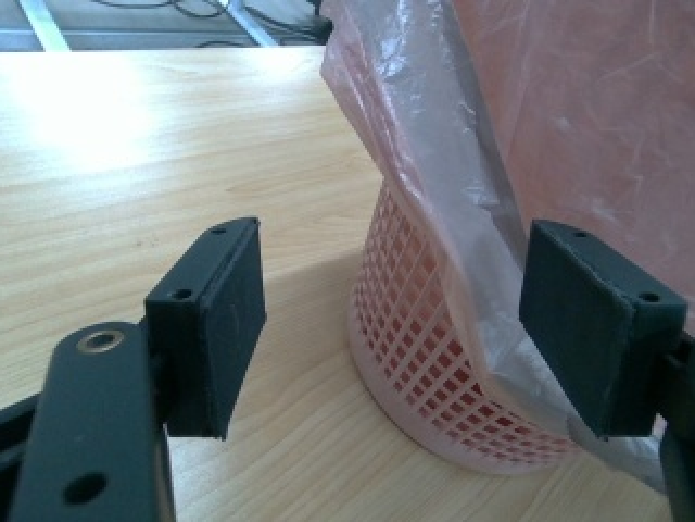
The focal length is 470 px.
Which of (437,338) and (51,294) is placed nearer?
(437,338)

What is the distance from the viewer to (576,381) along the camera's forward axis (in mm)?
88

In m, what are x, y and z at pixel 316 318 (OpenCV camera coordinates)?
(-0.021, 0.039, 0.318)

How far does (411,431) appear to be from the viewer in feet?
0.897

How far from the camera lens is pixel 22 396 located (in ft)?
0.768

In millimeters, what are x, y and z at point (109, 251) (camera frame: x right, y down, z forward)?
(-151, -6, 305)

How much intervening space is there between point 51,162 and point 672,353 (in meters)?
0.382

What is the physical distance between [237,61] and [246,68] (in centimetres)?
1.3

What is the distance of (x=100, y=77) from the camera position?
0.423 meters

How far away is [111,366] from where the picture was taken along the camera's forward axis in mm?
66

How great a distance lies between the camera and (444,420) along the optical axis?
249 millimetres

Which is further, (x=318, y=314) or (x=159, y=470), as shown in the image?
(x=318, y=314)

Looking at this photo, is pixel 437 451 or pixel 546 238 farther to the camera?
pixel 437 451

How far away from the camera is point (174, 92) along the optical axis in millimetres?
441

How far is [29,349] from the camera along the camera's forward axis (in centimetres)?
25.0

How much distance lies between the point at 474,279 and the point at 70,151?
332mm

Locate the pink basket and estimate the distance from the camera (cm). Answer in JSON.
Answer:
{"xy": [426, 359], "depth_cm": 23.2}

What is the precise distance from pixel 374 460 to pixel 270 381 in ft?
0.244
